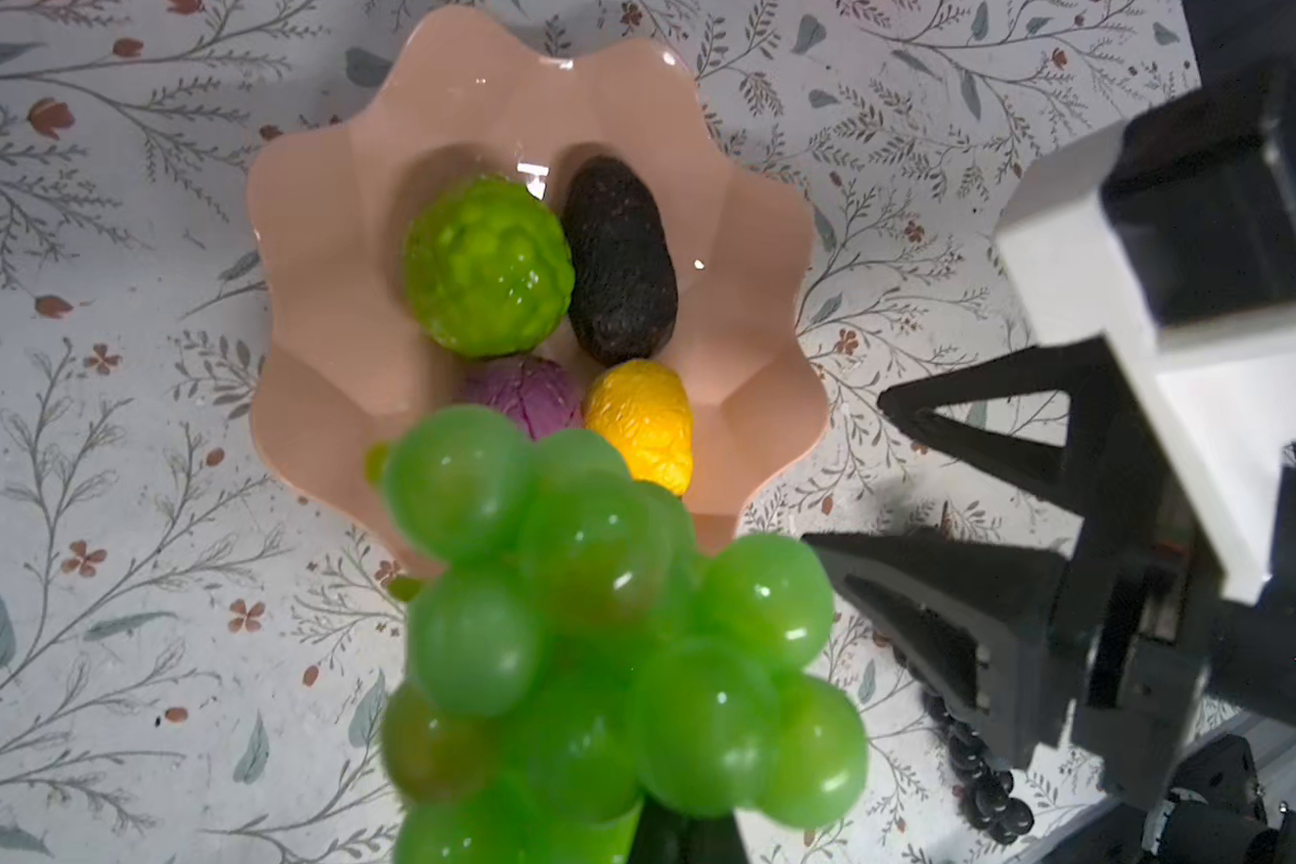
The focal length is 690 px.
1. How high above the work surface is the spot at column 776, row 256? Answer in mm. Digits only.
52
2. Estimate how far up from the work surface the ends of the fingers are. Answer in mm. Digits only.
255
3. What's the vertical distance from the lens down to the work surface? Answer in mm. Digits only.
348
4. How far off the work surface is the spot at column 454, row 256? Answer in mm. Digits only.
75
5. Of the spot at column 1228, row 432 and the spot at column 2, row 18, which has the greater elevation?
spot at column 1228, row 432
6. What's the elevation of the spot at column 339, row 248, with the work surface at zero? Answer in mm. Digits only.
38
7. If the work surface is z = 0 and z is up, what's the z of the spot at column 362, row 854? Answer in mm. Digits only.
0
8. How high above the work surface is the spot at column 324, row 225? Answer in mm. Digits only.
46
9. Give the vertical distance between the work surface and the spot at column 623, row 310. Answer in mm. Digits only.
56
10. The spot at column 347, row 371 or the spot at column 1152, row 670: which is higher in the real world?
spot at column 1152, row 670
